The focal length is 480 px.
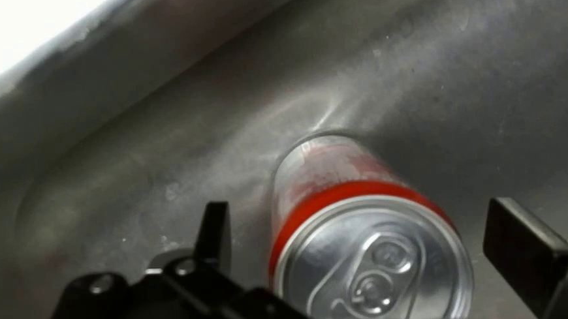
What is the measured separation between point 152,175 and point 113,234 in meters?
0.037

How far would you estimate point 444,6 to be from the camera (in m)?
0.221

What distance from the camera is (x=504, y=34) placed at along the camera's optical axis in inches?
8.81

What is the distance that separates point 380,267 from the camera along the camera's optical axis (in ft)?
0.458

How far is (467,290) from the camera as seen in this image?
0.142 m

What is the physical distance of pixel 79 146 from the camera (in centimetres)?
22.4

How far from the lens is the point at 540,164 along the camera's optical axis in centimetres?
23.7

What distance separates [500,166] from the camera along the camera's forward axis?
0.237 metres

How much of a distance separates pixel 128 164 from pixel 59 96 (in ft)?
0.368

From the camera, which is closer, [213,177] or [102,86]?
[102,86]

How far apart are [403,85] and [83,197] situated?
0.163 metres

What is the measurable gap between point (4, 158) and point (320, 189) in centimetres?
9.5

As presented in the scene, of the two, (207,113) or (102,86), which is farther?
(207,113)

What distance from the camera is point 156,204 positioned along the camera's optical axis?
0.768ft

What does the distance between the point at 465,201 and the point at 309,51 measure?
0.107 meters

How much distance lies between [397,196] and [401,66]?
0.352 feet

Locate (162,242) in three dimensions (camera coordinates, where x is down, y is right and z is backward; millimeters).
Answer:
(42, -61, -238)

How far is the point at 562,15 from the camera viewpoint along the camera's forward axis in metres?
0.222

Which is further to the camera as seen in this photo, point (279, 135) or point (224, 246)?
point (279, 135)

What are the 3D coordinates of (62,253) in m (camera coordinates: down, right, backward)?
(0.046, -0.109, -0.230)

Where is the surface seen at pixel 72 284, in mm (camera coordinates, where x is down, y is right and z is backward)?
(28, -48, -106)
